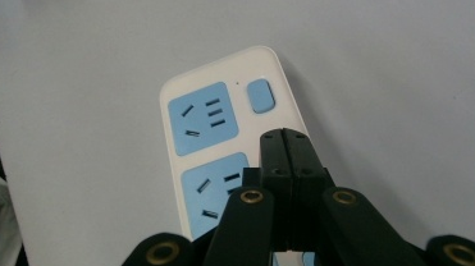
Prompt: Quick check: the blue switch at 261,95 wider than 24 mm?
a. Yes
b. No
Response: b

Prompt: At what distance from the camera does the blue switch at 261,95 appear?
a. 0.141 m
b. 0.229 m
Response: a

